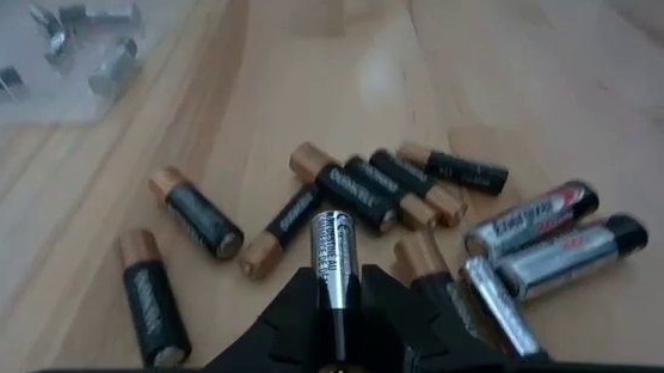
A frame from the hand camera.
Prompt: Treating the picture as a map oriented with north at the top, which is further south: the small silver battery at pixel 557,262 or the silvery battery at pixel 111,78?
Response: the small silver battery

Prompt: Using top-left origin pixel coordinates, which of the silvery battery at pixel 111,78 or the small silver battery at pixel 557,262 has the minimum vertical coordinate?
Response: the silvery battery

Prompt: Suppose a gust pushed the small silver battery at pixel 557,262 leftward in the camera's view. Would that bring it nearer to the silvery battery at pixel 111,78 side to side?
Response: yes

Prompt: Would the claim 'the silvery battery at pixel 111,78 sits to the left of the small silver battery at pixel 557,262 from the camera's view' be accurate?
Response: yes

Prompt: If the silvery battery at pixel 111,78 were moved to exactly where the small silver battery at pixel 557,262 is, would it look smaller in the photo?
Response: no

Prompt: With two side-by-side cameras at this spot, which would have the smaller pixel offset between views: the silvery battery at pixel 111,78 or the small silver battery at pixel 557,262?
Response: the silvery battery

